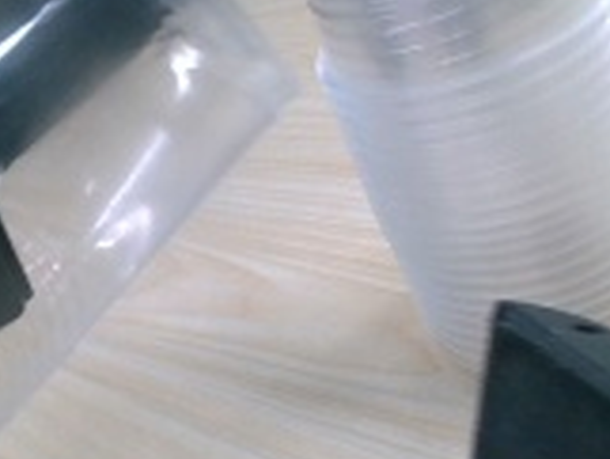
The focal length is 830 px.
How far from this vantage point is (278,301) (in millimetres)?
308

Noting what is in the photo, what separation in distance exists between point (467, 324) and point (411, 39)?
3.31 inches

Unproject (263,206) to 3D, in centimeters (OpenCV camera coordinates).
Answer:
(-1.9, -1.0, 36.6)

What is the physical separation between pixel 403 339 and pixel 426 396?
2.6 cm

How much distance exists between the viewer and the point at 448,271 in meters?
0.226

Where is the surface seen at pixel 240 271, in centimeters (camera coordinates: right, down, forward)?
(-2.6, 1.7, 33.4)

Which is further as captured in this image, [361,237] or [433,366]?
[361,237]

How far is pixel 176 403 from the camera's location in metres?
0.283

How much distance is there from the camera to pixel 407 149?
207 mm

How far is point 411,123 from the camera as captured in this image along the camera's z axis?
0.658 feet

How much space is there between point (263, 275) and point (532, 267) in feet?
0.429

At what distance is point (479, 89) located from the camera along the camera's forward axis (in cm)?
18.9

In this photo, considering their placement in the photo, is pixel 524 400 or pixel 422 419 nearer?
pixel 524 400

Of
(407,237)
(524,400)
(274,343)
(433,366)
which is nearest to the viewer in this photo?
(524,400)

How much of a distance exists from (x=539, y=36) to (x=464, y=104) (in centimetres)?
1.9

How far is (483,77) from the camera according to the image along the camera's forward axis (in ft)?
0.616

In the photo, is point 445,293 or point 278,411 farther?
point 278,411

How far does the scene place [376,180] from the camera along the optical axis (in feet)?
0.732

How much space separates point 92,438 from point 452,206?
0.153 metres

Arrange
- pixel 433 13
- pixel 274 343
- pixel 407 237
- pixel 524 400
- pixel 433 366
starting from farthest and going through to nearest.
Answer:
pixel 274 343
pixel 433 366
pixel 407 237
pixel 433 13
pixel 524 400

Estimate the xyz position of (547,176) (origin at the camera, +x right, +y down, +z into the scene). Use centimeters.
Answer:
(5.2, -1.1, 20.1)

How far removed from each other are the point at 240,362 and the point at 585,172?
5.18 inches

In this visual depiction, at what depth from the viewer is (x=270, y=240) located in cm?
34.1
